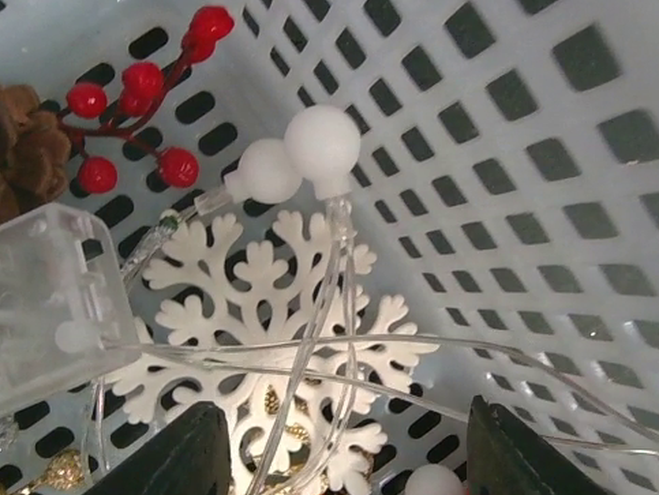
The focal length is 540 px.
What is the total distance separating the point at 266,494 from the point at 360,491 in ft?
0.08

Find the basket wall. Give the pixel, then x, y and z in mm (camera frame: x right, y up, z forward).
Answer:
[565,120], at (29, 16, 64)

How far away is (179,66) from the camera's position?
0.12 m

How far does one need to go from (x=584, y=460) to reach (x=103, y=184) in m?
0.13

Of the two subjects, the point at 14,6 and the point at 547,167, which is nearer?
the point at 547,167

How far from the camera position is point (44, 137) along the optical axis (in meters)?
0.12

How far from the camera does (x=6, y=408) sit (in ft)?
0.34

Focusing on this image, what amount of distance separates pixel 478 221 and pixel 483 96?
0.092ft

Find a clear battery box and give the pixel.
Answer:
[6,318]

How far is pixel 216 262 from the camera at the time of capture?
0.447 ft

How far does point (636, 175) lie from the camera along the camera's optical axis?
0.199ft

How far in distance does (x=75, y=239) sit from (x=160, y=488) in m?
0.06

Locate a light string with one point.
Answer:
(299, 154)

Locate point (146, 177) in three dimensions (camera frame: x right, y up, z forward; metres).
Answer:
(-0.046, 0.018, 0.136)

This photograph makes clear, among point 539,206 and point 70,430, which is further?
point 70,430

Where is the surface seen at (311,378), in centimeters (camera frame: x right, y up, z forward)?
(-0.5, -3.4, 14.1)

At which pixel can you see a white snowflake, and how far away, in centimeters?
(268, 311), 14.2 centimeters

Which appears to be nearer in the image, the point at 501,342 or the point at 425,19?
the point at 425,19

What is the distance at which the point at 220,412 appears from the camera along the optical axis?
0.295ft

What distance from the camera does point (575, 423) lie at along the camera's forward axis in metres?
0.11

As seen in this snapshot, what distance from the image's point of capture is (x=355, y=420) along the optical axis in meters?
0.14
